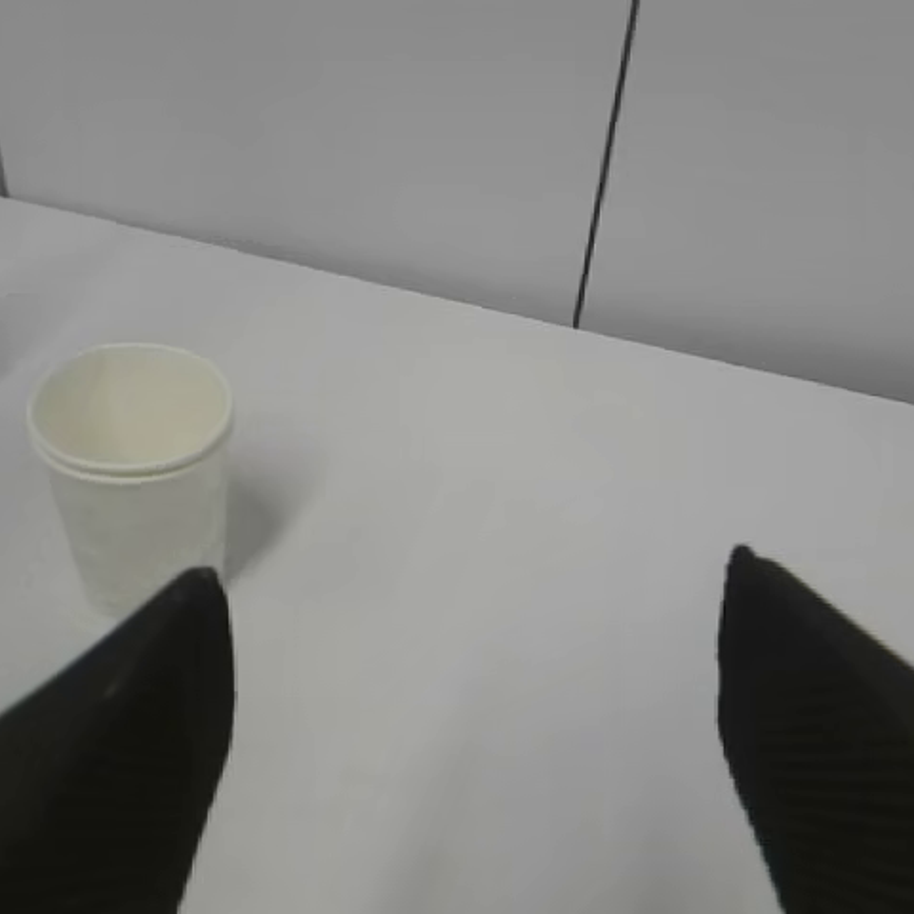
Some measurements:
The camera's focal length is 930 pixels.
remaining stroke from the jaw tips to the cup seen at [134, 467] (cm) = 17
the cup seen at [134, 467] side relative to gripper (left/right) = left
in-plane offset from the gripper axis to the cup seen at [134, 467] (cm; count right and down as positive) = -10, 6
